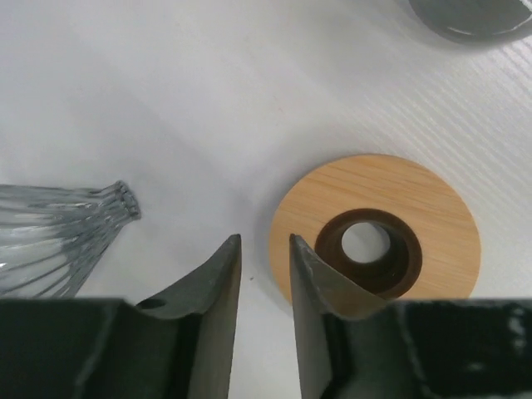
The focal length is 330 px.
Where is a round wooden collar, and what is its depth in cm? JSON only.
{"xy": [431, 261], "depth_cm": 18.3}
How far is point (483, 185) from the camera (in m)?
0.186
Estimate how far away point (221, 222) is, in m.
0.235
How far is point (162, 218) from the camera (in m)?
0.247
